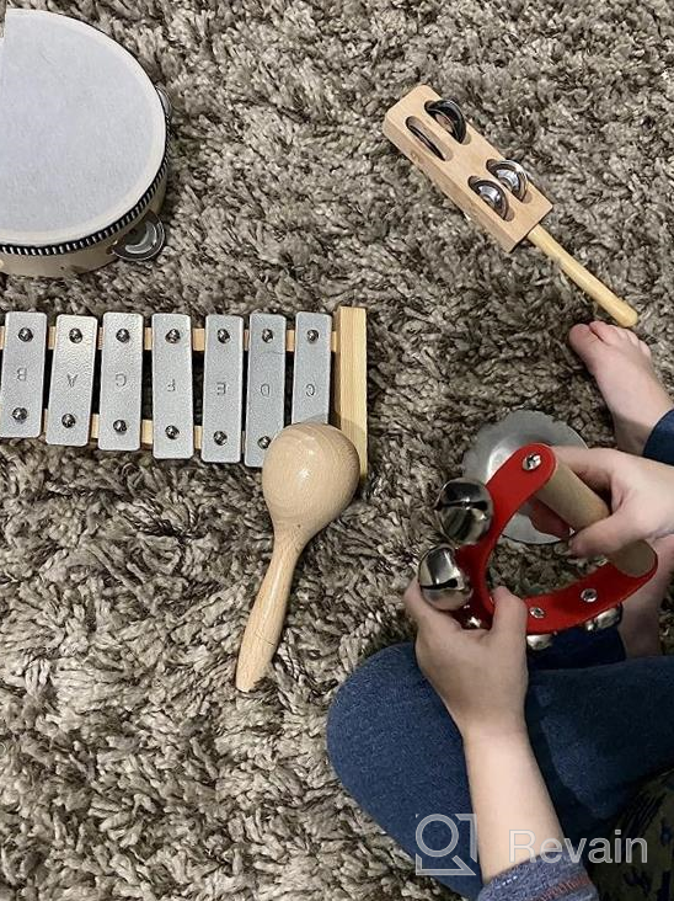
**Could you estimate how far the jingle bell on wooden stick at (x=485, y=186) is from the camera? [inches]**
34.8 inches

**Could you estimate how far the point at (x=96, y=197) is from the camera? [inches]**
31.3 inches

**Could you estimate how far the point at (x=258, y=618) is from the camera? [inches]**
32.3 inches

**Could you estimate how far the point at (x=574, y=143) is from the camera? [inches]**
36.2 inches

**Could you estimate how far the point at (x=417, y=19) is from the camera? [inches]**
36.3 inches

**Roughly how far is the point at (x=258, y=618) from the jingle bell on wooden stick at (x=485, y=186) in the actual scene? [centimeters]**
29.8 centimeters

